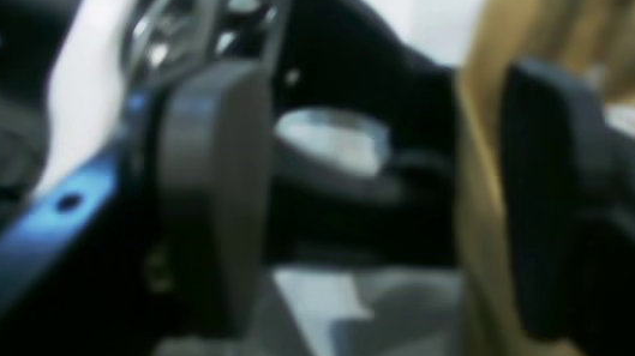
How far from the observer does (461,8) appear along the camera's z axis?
238 millimetres

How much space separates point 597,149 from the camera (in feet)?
0.265

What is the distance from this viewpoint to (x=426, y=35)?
0.245 m

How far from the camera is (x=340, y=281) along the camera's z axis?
246 mm
